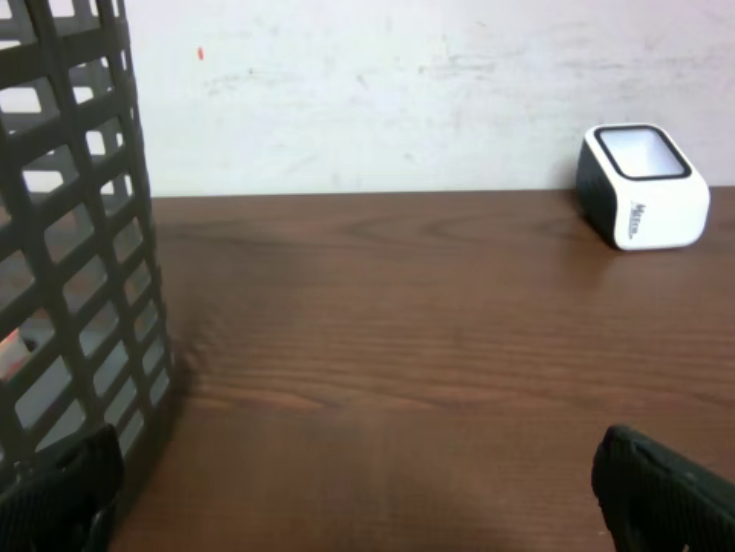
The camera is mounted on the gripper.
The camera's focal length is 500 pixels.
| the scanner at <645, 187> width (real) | 0.124 m |
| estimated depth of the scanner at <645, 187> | 0.448 m |
